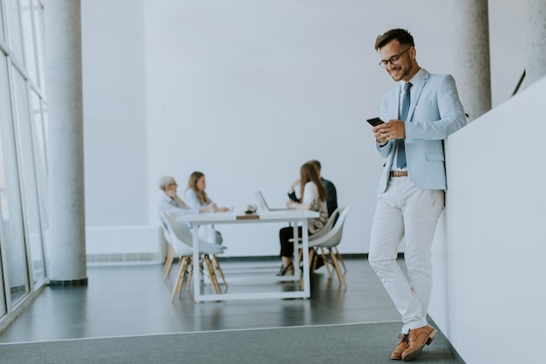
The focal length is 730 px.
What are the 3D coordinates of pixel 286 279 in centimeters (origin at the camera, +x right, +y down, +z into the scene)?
(16, 117, 882)

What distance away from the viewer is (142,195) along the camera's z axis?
13344 mm

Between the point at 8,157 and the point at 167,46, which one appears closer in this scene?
the point at 8,157

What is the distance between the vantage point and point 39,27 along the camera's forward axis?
11.2m

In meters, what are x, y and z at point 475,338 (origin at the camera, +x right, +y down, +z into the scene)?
(0.97, 0.75, 3.51)

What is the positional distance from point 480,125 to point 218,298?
14.5 feet

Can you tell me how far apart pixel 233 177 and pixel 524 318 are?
10.3 meters

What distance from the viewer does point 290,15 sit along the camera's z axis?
13.0 m

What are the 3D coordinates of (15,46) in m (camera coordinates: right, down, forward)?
(-3.27, -1.71, 9.30)

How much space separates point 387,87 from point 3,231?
26.7 ft

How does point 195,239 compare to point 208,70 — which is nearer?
point 195,239

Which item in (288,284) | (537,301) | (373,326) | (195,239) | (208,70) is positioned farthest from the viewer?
(208,70)

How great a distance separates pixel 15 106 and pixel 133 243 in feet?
16.7

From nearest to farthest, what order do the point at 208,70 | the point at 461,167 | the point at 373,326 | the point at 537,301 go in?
the point at 537,301
the point at 461,167
the point at 373,326
the point at 208,70

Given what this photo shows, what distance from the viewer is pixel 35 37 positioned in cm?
1073

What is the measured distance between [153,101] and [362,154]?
12.5 ft

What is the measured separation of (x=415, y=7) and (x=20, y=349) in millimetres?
9796

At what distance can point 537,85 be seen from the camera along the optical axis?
2.34m

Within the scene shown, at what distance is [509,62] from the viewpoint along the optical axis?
12.7 meters

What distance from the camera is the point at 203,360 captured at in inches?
178

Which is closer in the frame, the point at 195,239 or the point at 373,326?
the point at 373,326

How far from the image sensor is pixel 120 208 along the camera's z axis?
1338 cm

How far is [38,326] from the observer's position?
6.16 m
